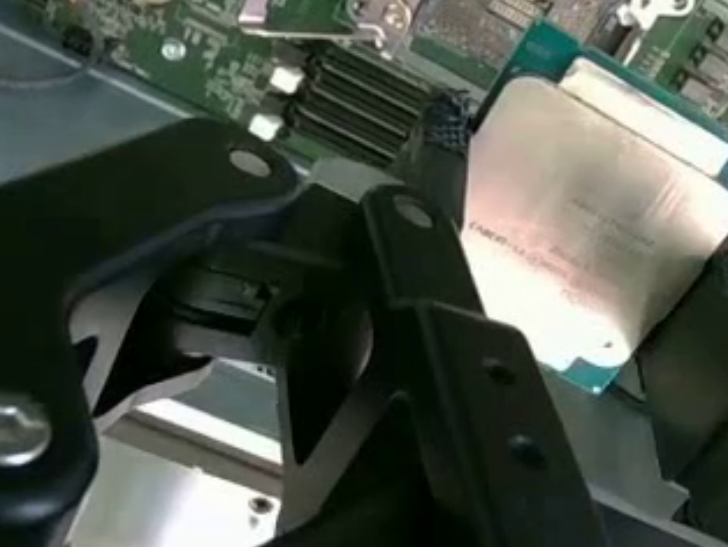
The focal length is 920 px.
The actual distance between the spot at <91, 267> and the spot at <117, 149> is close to 2.1 cm.
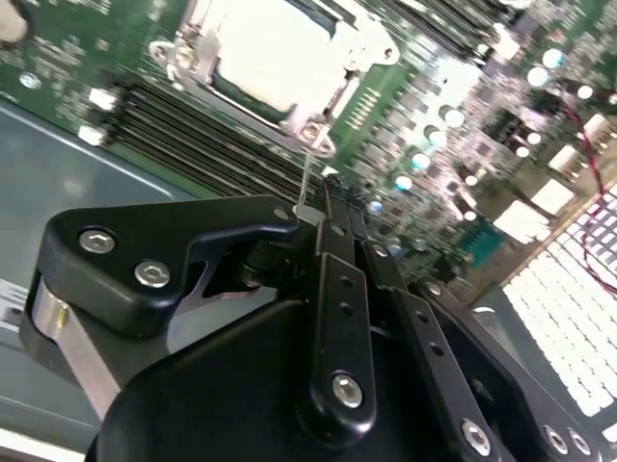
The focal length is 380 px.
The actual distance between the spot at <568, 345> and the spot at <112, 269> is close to 17.7 cm.
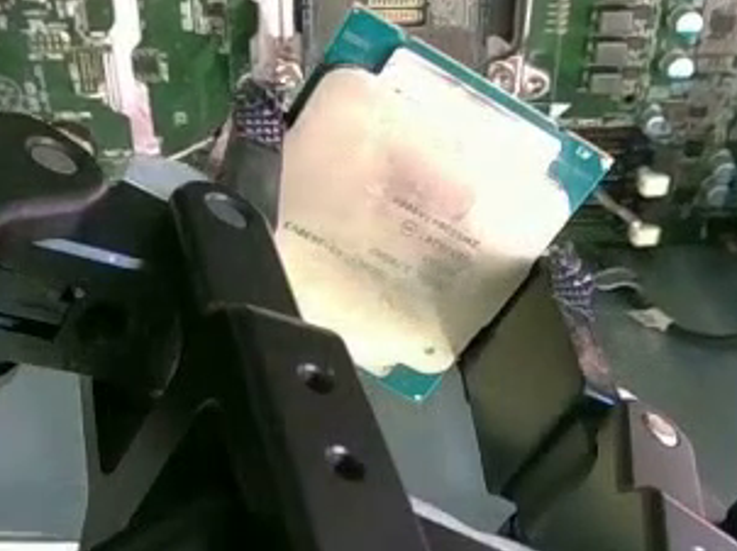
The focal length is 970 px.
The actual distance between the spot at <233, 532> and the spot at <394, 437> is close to 20.4 cm.
